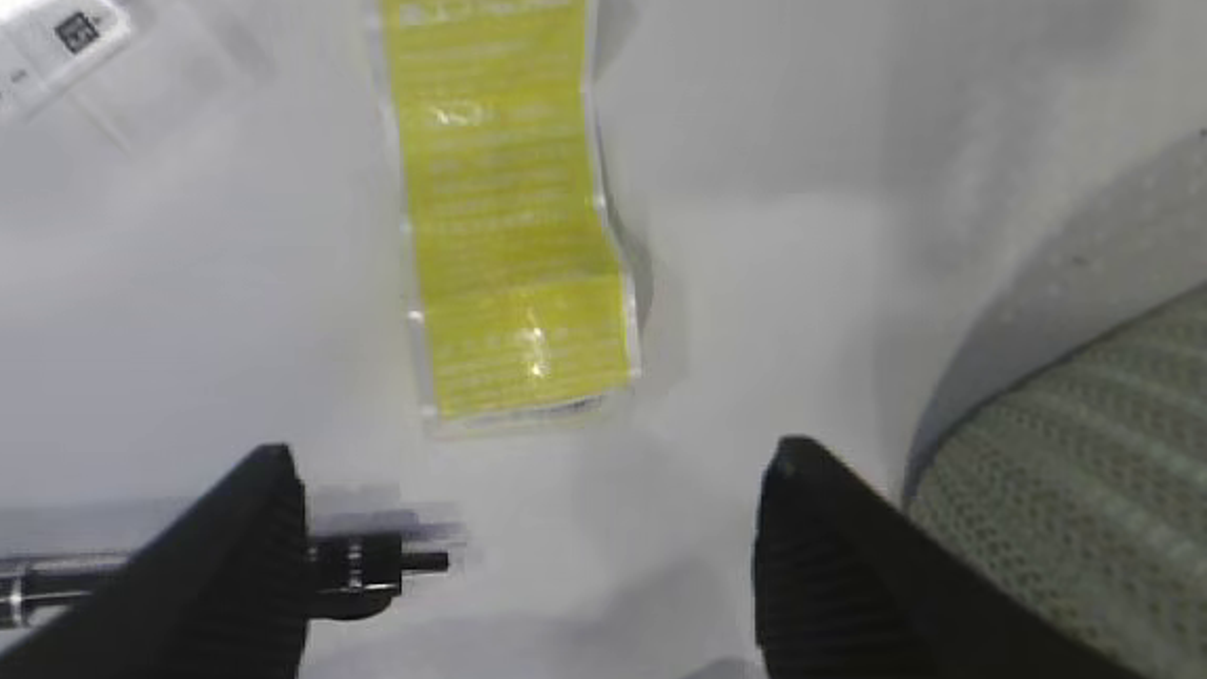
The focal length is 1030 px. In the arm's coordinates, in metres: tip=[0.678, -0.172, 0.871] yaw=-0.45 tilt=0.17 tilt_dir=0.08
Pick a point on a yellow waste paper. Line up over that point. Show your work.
Yellow waste paper: at (493, 148)
Where the gripper would land: (474, 301)
Offset right in the image ≈ 0.006 m
Offset up in the image ≈ 0.020 m
Image right, in the arm's axes = (cos(yaw), sin(yaw)) = (cos(-0.45), sin(-0.45)) = (0.900, -0.435)
Image up, in the arm's axes = (-sin(yaw), cos(yaw)) = (0.435, 0.900)
Move = offset right · image right + offset up · image up = 0.006 · (0.900, -0.435) + 0.020 · (0.435, 0.900) = (0.014, 0.015) m
Goal = tip + move = (0.678, -0.172) + (0.014, 0.015) = (0.692, -0.157) m
Distance to move = √(0.014² + 0.015²) = 0.021 m
Already lined up (within 0.02 m)? 0.021 ≥ 0.02, so no
